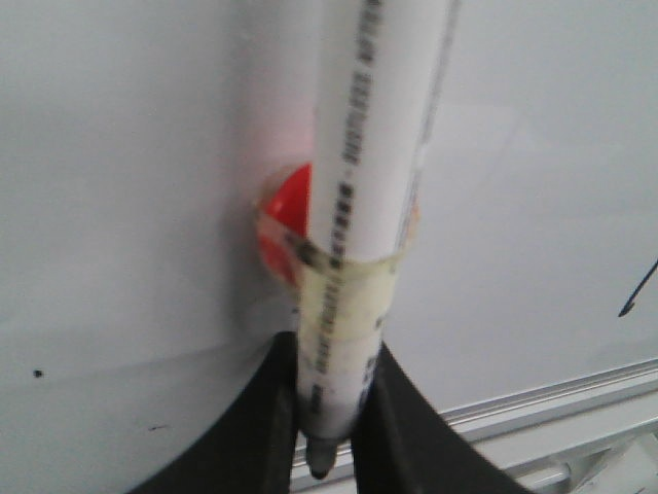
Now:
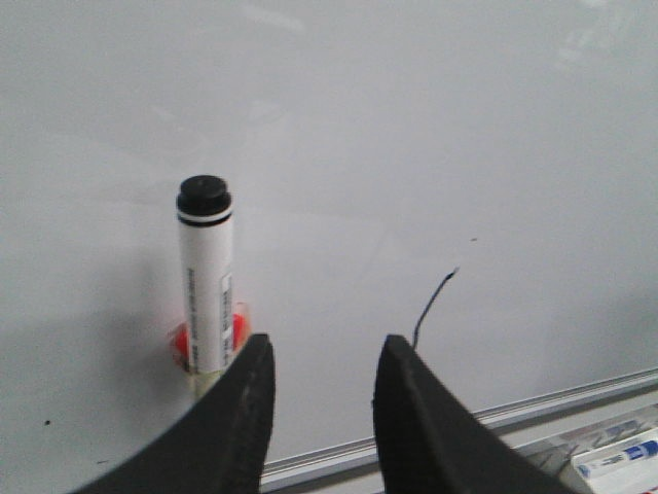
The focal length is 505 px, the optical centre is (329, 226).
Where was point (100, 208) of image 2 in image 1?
out of view
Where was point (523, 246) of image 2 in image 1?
out of view
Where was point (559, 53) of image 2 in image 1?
out of view
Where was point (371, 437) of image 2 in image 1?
[559, 384]
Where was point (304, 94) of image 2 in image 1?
out of view
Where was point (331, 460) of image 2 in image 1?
[499, 415]
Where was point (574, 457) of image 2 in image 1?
out of view
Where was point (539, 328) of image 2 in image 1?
out of view
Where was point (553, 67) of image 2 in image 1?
out of view
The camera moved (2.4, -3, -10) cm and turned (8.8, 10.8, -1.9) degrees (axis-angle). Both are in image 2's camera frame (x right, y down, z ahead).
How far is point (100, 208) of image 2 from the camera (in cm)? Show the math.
Match in image 1: out of view, so can't triangulate
Depth by eye ≈ 15.2 cm
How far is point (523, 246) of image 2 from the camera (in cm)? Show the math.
Match in image 1: out of view, so can't triangulate
Depth by eye ≈ 25.8 cm
